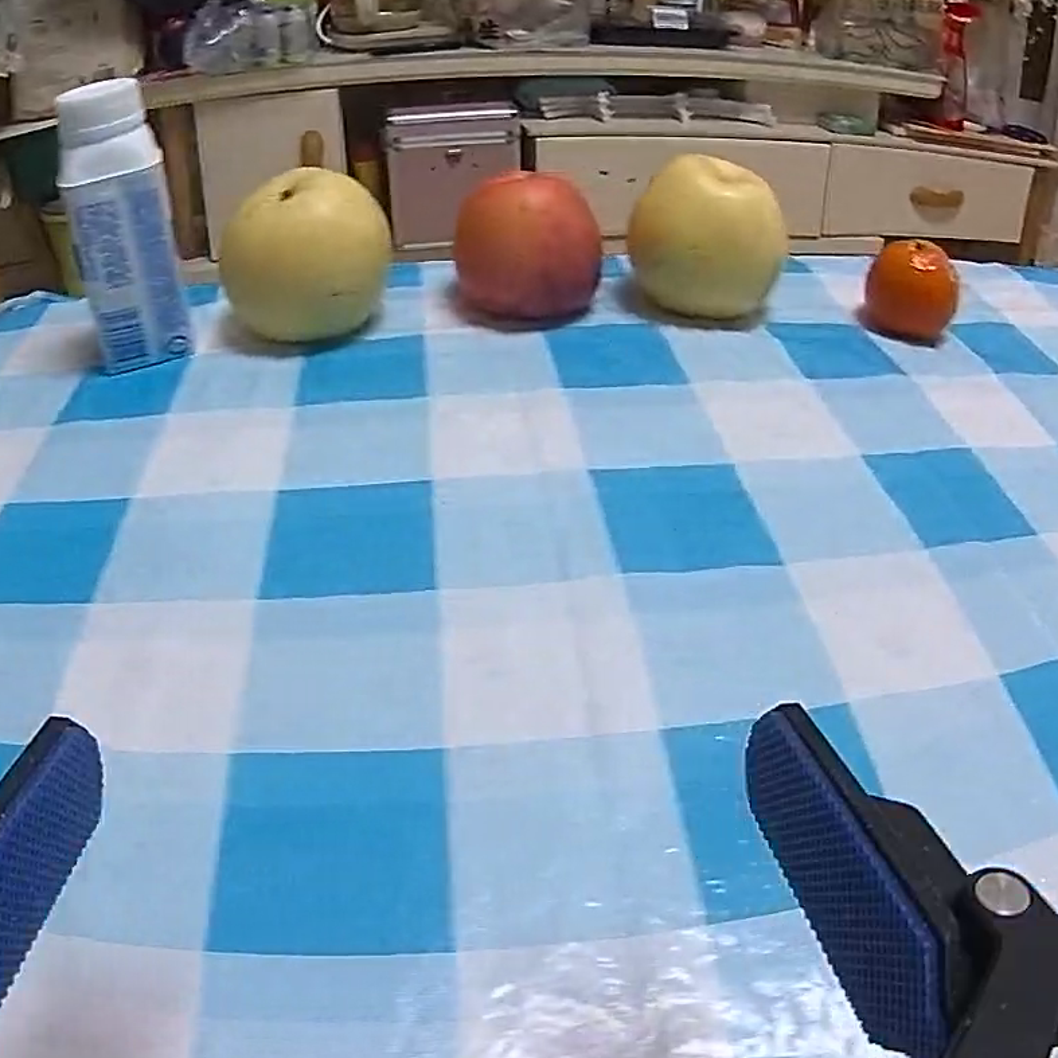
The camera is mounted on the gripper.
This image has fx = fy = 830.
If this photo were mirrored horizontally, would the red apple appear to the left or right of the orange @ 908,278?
right
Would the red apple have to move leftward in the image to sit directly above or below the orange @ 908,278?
no
